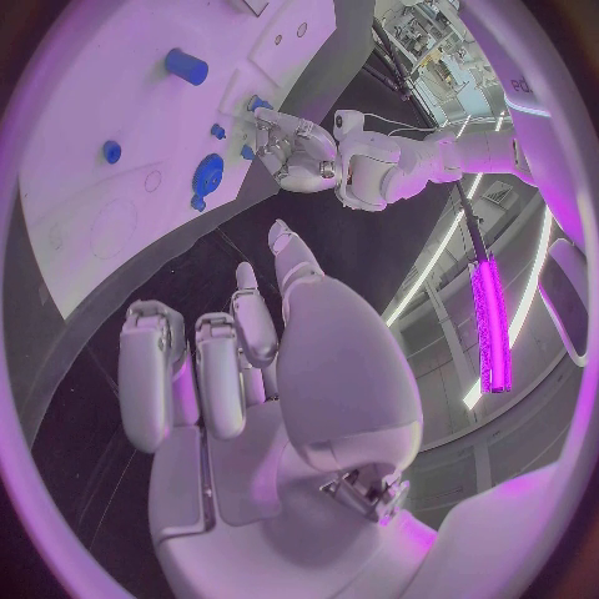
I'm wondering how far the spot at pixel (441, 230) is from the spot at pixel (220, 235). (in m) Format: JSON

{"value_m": 3.56}

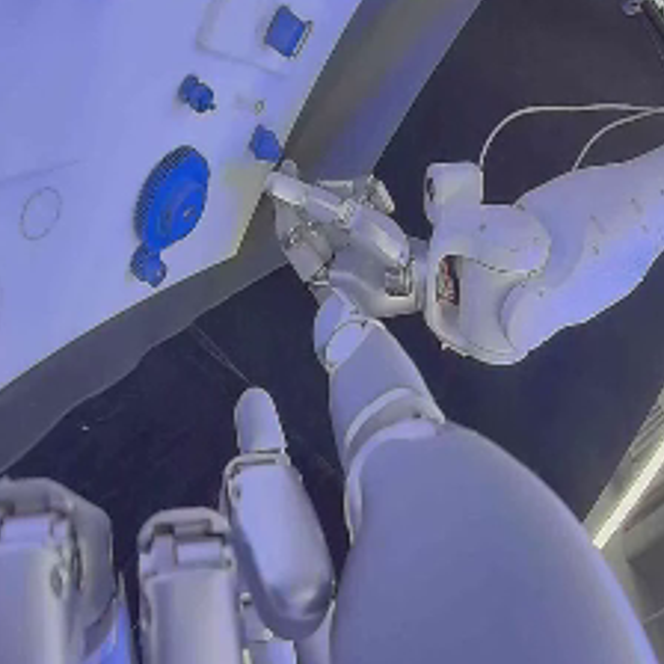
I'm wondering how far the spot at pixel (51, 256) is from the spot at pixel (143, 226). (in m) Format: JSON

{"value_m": 0.06}

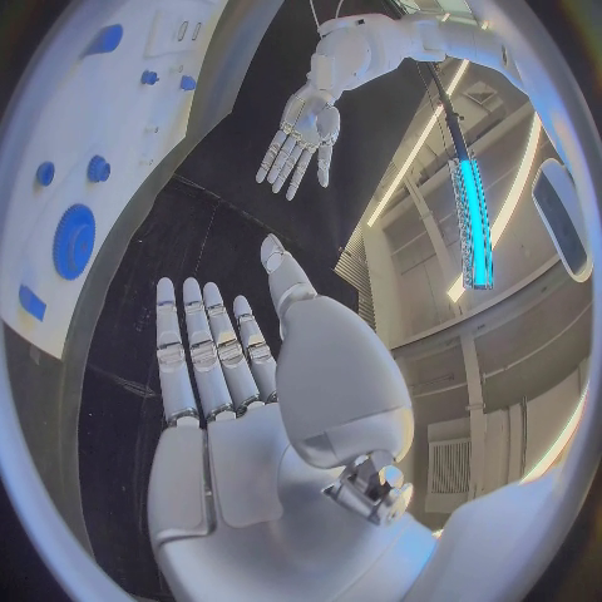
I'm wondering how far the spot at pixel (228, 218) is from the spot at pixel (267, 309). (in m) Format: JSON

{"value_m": 0.42}

